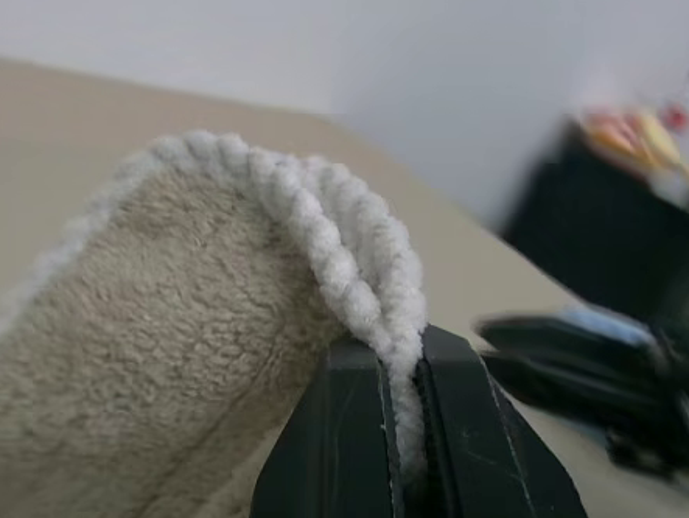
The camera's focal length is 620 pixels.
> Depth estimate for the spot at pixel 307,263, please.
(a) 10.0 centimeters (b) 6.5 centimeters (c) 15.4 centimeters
a
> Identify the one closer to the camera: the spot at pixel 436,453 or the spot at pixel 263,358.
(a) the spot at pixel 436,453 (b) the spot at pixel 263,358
a
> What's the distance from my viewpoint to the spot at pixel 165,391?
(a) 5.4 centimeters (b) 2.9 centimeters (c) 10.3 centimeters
c
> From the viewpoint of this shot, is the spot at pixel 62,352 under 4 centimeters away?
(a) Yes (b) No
b
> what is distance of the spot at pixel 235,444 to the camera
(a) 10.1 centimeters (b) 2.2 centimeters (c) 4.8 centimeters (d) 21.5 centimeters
a
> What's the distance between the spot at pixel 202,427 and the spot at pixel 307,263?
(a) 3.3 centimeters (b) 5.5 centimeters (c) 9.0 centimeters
a
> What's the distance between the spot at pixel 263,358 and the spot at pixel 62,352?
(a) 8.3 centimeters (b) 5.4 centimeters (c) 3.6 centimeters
c
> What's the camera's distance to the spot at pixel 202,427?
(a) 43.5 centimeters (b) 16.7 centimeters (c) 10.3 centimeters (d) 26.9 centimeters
c
